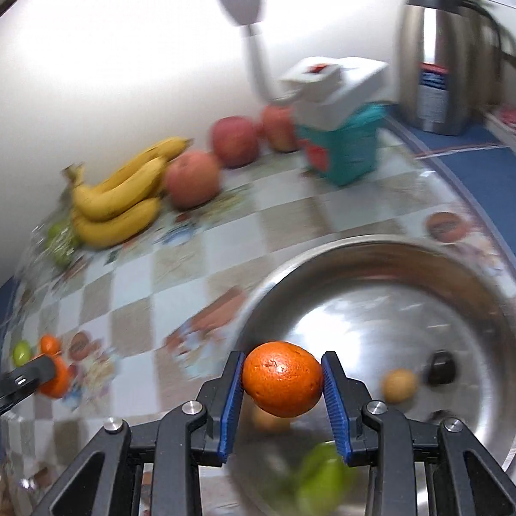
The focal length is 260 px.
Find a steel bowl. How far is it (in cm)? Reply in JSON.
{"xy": [385, 302], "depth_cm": 20.2}
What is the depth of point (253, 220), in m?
0.275
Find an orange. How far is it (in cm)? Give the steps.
Pixel: (282, 376)
Edges: (254, 402), (311, 354)
Size in pixels = √((311 - 254)² + (402 - 354)²) = 75 px
Real size ≈ 3.1 cm
Depth = focal length × real size / size in pixels = 260 × 3.1 / 75 = 10.7 cm
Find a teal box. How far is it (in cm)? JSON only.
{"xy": [345, 153], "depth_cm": 23.3}
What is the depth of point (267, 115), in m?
0.292
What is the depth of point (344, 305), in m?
0.209
